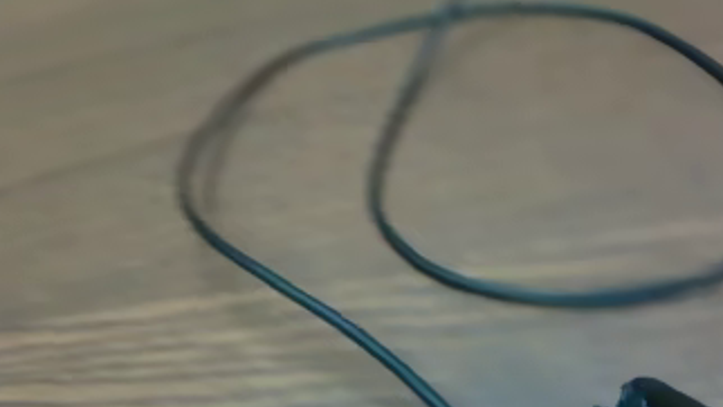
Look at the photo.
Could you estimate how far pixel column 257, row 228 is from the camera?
312 mm
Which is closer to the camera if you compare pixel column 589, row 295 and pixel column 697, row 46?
pixel column 589, row 295
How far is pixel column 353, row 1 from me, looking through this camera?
438 mm
